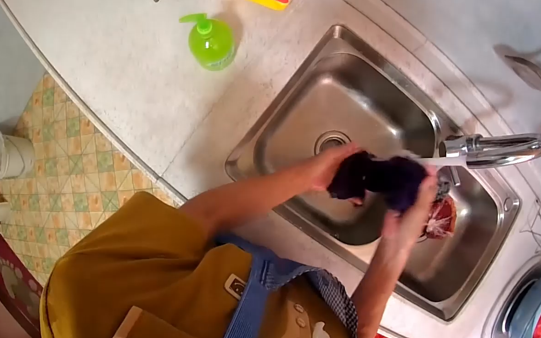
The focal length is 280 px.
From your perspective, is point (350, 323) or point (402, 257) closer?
point (350, 323)

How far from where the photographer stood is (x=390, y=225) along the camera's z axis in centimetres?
39.2

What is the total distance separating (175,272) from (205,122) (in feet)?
1.232

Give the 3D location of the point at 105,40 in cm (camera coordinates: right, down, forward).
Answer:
(-38.2, -28.1, 51.6)

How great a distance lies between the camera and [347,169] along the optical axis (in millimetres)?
535

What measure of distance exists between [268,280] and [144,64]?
48.4cm

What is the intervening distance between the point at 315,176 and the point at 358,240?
0.886ft

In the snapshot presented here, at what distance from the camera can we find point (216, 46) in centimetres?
45.1

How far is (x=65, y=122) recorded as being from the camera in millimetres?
1322

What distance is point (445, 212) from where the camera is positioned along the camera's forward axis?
0.747 m

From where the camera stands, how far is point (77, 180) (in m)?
1.335

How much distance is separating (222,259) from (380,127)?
0.624 meters

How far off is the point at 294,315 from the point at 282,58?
17.91 inches

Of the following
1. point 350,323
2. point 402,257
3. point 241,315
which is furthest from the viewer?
point 402,257

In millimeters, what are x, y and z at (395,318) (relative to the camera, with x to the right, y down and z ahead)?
(298, 376, 572)

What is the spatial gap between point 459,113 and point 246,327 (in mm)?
630

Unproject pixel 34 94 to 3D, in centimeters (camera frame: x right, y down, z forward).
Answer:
(-152.7, -41.2, 130.3)

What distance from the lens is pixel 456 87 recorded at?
52.6cm

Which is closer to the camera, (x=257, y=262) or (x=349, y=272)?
(x=257, y=262)

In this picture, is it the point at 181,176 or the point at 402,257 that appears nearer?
the point at 402,257

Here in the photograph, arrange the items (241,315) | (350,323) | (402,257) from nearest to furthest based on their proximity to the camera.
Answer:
(241,315)
(350,323)
(402,257)

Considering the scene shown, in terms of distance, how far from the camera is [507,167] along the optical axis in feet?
1.858

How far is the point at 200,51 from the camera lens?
45.8cm
